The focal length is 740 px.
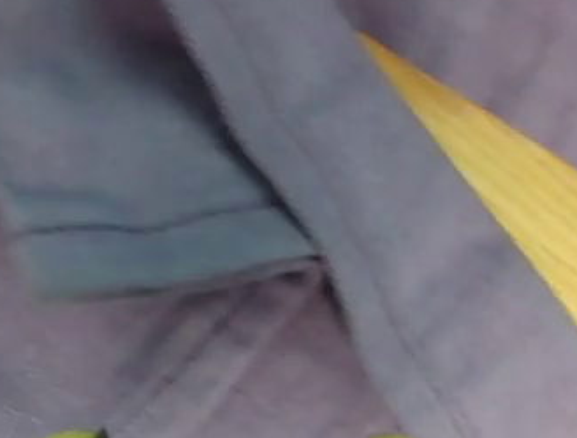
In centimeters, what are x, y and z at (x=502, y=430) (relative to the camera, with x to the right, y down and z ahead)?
(5.7, 5.8, 18.6)

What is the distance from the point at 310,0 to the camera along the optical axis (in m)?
0.162

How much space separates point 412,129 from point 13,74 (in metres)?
0.092

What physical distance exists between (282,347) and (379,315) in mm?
25

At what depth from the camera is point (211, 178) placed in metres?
0.163

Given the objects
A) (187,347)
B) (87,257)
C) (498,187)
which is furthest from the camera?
(498,187)

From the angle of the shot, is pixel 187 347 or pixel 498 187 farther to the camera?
pixel 498 187

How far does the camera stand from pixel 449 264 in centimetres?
17.7

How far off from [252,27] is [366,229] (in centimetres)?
5.3

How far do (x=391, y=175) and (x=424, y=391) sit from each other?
2.17 inches

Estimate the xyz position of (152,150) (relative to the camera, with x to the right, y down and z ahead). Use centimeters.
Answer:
(-3.0, -1.5, 16.0)

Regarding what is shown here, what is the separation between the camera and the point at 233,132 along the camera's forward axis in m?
0.165

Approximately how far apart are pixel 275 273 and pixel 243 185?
0.021 meters

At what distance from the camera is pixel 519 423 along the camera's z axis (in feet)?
0.611

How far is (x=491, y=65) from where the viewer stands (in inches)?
7.97

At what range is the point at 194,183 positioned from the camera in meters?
0.162

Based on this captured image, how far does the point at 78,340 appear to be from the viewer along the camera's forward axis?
0.166 meters

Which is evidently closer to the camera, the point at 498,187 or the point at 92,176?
the point at 92,176

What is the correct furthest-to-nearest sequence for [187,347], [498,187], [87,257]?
1. [498,187]
2. [187,347]
3. [87,257]

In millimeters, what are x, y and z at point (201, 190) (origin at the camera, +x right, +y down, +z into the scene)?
(-19, -6, 162)

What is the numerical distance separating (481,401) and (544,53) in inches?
3.87

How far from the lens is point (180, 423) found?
0.568 ft
